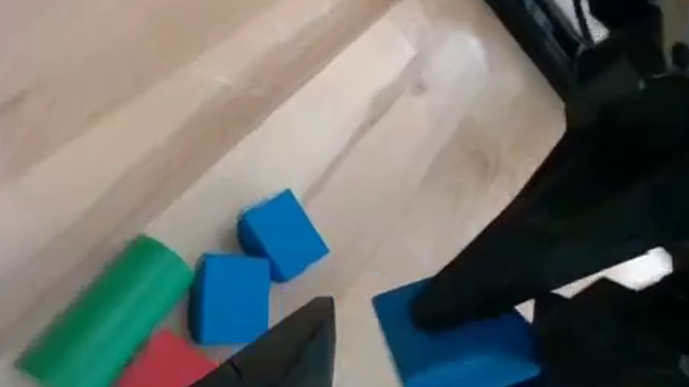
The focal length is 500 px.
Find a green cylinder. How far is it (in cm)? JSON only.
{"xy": [88, 346], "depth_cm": 16.6}
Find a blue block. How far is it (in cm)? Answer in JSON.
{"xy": [458, 363], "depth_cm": 10.7}
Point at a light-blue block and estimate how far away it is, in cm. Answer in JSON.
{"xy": [230, 289], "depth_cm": 20.8}
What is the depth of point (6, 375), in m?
0.17
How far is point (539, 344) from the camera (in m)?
0.10
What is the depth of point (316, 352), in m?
0.08
